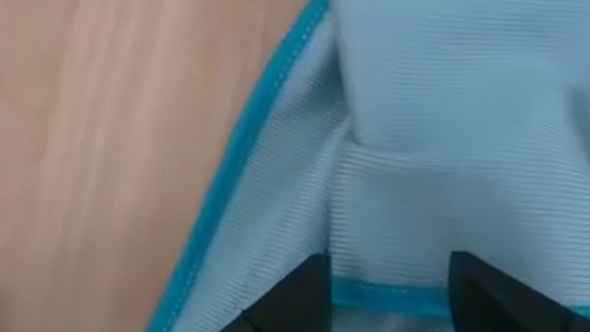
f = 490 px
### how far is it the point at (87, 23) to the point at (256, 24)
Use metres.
approx. 0.046 metres

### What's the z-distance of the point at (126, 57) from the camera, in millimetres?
approx. 143 millimetres

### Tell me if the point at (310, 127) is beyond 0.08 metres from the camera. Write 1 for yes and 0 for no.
1

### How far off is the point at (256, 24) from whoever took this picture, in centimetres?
approx. 14.8 centimetres

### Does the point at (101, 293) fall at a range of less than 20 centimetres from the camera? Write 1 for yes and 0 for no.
1

